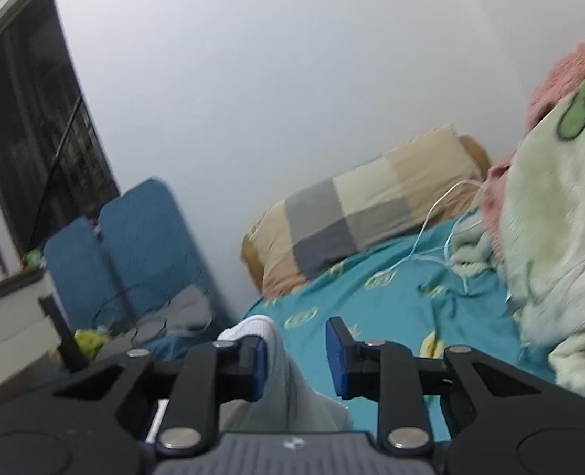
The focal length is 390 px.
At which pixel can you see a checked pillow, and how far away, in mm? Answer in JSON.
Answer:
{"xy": [368, 218], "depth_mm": 1012}

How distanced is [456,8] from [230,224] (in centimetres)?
112.2

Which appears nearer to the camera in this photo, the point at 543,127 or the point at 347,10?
the point at 543,127

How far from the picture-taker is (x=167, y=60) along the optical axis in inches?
52.17

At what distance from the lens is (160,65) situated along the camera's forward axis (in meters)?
1.335

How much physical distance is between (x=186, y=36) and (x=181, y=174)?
20.81 inches

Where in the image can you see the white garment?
[284,396]

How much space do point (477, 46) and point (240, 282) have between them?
3.932 ft

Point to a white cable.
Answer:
[446, 251]

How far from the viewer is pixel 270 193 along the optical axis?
4.404 feet

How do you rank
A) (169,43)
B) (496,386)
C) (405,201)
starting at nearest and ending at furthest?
(496,386), (405,201), (169,43)

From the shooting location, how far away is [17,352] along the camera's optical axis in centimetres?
66.7

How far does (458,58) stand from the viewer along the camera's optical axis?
3.702 ft

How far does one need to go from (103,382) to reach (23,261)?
2131 mm

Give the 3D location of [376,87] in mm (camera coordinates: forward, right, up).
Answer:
(1203, 277, 495)

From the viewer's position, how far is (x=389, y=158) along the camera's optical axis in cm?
109.5

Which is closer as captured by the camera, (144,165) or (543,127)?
(543,127)

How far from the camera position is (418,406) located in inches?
2.64

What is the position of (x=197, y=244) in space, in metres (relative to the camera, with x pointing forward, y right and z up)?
(1.448, -0.360, -0.027)

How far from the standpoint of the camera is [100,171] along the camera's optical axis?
1.550 metres
